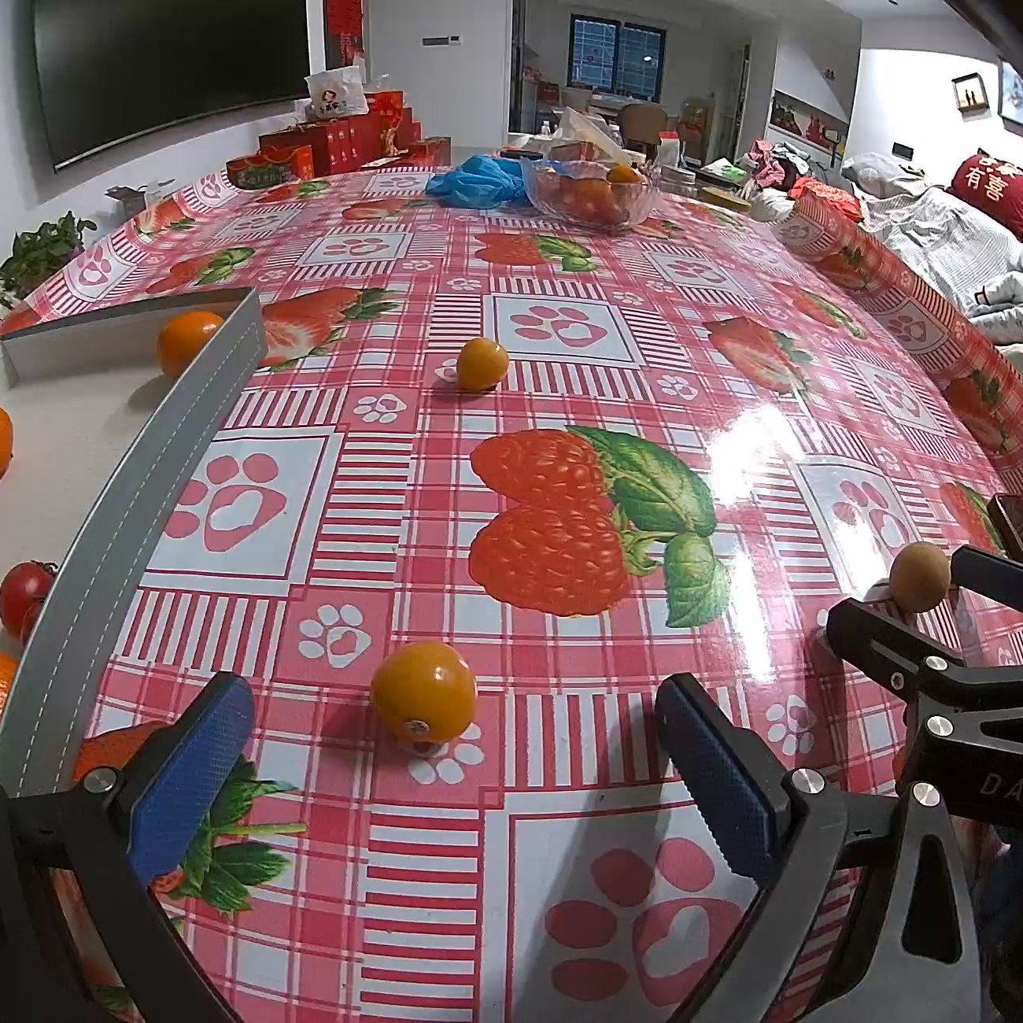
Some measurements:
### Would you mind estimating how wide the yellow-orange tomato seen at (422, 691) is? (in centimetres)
Around 2.2 centimetres, I'd say.

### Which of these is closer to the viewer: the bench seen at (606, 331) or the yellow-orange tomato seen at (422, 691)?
That would be the yellow-orange tomato.

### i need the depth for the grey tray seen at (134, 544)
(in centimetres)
Close to 12.9 centimetres.

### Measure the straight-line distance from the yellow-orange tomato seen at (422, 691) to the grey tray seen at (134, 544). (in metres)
0.103 metres or so.

